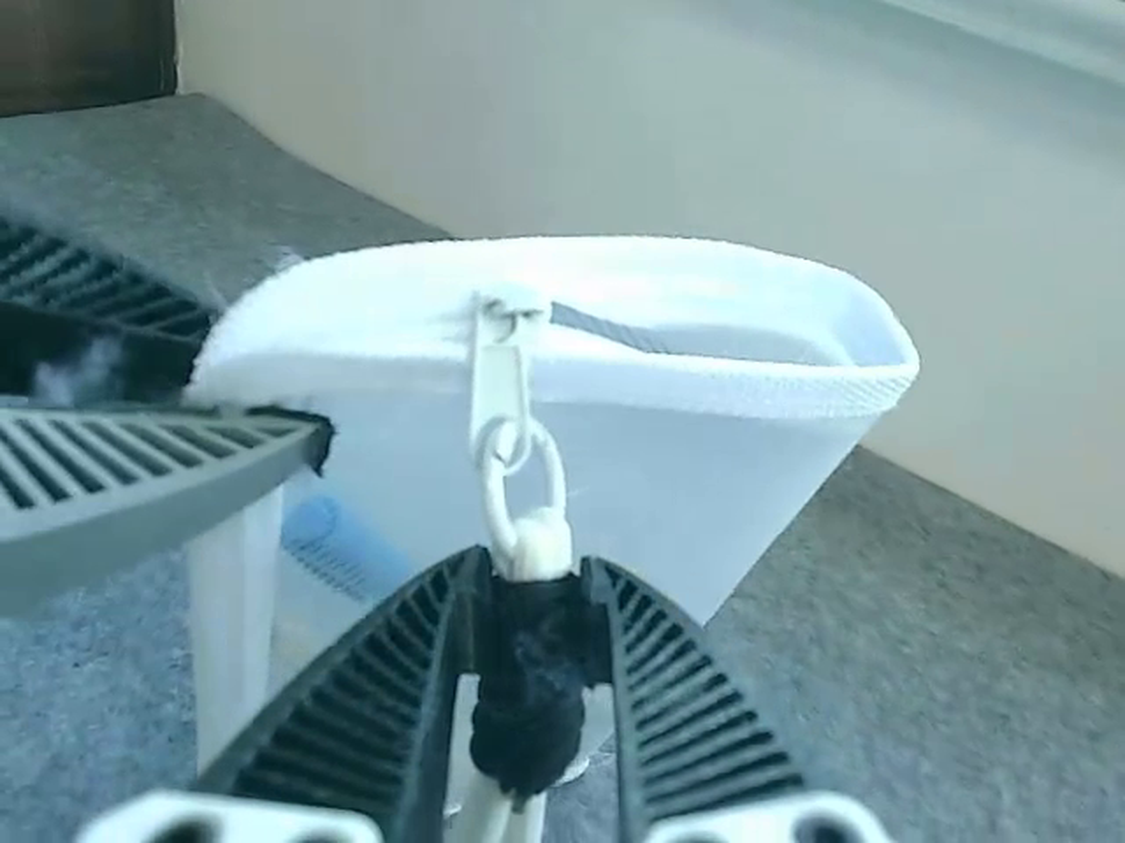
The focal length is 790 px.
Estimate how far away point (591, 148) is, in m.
0.522
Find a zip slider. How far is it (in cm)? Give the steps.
Pixel: (510, 317)
Opposite edges: (505, 475), (514, 287)
Span in pixels = √((514 − 505)² + (475 − 287)²) = 188 px
Physical span ≈ 3.0 cm
Depth = focal length × physical span ÷ span in pixels = 790 × 3.0 ÷ 188 = 12.6 cm
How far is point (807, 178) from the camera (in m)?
0.462
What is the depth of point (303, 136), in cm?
64.8
